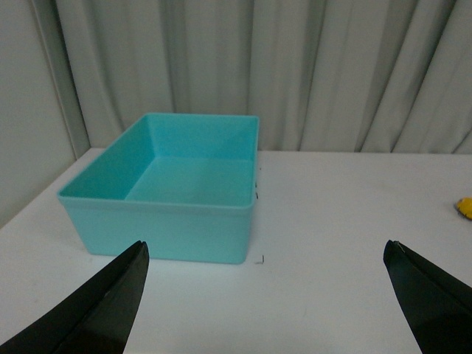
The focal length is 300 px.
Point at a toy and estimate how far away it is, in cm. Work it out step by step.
Location: (464, 209)
Edge pixels: (463, 198), (463, 216)
Span in the image = 216 - 198 = 18 px
Real span ≈ 3.4 cm
Depth = focal length × real span / span in the image = 300 × 3.4 / 18 = 56.7 cm
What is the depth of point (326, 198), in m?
0.567
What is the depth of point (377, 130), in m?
0.640
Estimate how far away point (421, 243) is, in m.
0.471
